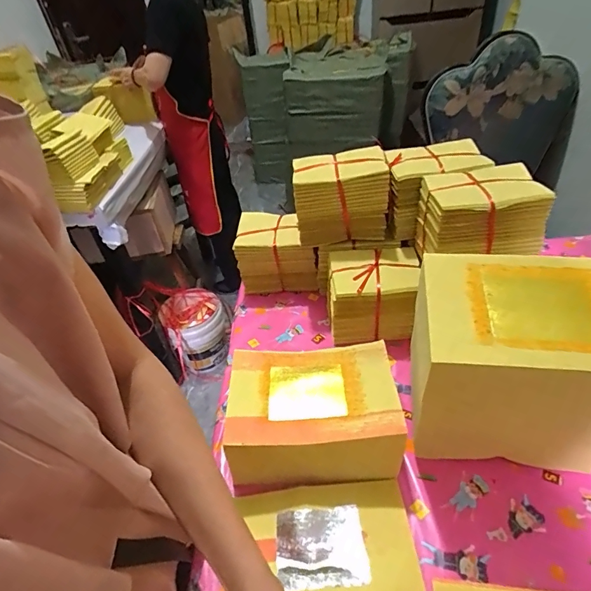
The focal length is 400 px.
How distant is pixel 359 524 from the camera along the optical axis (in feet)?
1.67

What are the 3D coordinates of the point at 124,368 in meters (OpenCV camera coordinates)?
(-0.143, 0.062, 0.336)

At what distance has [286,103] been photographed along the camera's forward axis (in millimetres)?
2254

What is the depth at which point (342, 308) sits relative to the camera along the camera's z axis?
0.69 m

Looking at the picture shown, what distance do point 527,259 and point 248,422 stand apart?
0.40 metres

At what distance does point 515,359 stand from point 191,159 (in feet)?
5.04

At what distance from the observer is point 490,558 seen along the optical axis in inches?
18.96

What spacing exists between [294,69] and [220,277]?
1290mm

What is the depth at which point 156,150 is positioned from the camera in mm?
1498

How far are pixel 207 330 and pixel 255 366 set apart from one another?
1.09 m

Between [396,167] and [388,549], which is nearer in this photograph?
[388,549]

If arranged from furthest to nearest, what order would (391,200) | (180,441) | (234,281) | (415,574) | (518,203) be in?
(234,281)
(391,200)
(518,203)
(415,574)
(180,441)

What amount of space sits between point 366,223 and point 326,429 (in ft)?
1.25

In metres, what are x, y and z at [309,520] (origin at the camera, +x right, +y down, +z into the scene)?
(0.018, 0.291, 0.516)

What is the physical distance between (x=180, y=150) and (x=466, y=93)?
3.543ft

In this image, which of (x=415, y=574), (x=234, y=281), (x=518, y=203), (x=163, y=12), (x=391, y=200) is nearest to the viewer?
(x=415, y=574)

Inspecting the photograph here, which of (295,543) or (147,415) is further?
(295,543)

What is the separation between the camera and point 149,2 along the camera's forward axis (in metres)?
1.43

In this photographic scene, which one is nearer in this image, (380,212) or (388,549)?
(388,549)

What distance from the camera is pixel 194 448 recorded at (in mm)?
332

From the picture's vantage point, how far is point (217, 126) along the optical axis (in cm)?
166.1

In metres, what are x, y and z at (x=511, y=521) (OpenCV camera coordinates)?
(0.272, 0.284, 0.503)

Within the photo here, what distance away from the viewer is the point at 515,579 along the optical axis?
461mm
